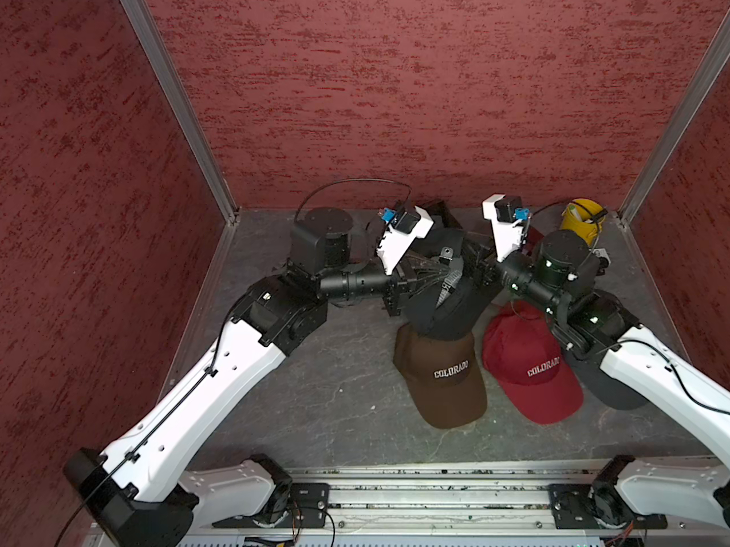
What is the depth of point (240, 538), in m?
0.726
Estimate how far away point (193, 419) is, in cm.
40.8
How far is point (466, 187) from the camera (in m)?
1.183
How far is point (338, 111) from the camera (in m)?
1.006
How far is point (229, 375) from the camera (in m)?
0.430
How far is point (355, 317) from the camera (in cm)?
101.0
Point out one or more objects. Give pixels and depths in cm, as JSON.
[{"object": "red baseball cap front", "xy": [528, 360], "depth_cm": 85.4}, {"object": "aluminium base rail", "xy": [361, 496], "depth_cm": 77.5}]
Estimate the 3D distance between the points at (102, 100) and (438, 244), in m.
0.663
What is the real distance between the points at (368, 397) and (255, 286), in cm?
48.7
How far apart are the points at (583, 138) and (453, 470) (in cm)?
84.4
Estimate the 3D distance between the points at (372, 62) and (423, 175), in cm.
34.2
